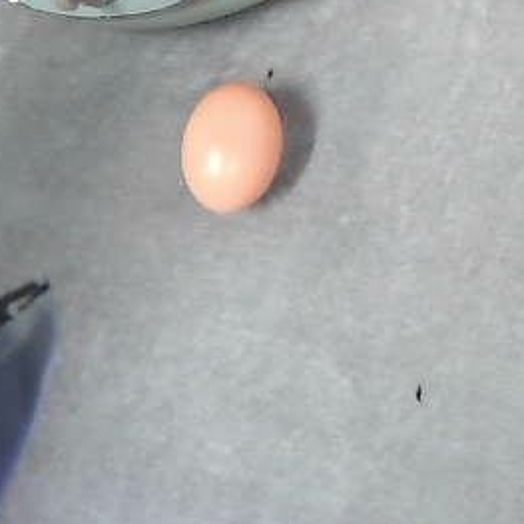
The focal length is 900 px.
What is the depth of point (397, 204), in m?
0.386
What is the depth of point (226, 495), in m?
0.355
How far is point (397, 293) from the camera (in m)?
0.371
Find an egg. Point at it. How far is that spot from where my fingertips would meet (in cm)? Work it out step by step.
Where the fingertips would meet: pixel (383, 306), depth ~ 13.4 cm
Egg: pixel (232, 146), depth ~ 37.5 cm
Ahead = object depth - fingertip depth = 37.5 - 13.4 = 24.1 cm
Right of the fingertips ~ -6.4 cm
Down from the fingertips ~ -2.0 cm
Straight-line distance = sqrt(ahead**2 + right**2 + down**2) = sqrt(24.1**2 + (-6.4)**2 + (-2.0)**2) = 25.0 cm
